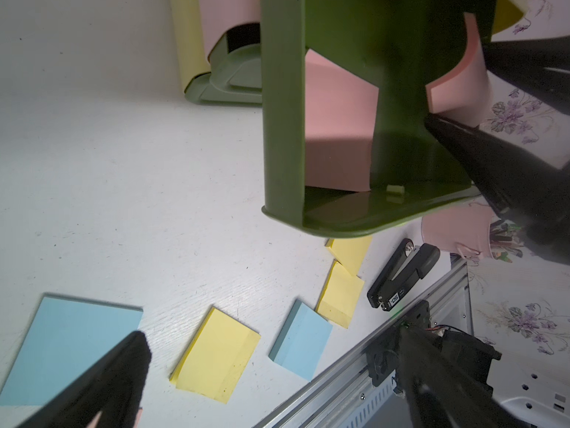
Suppose a haze effect is added that grows stronger toward the bottom of the picture; which of the blue note @ (297, 349) or the curled pink sticky note @ (228, 0) looks hazier?
the blue note
A robot must reject the incorrect claim about distance to the camera. Which does it reject: the blue note @ (297, 349) is nearer or the curled pink sticky note @ (228, 0) is nearer?
the blue note is nearer
